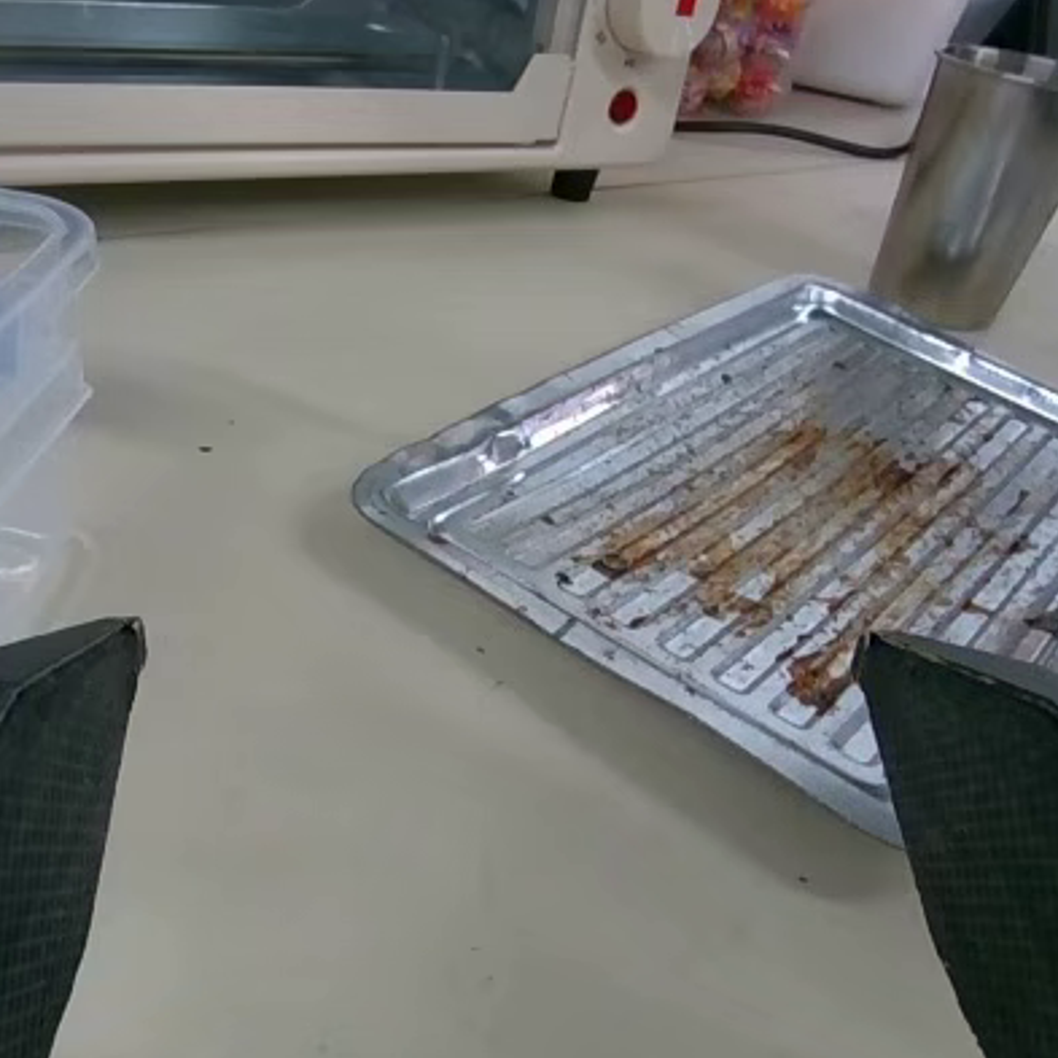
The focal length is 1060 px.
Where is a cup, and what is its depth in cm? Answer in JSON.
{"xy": [981, 184], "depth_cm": 36.3}
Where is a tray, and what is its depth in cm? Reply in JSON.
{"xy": [790, 510], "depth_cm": 26.3}
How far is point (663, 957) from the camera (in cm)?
16.1
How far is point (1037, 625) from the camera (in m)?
0.236
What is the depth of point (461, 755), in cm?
18.9
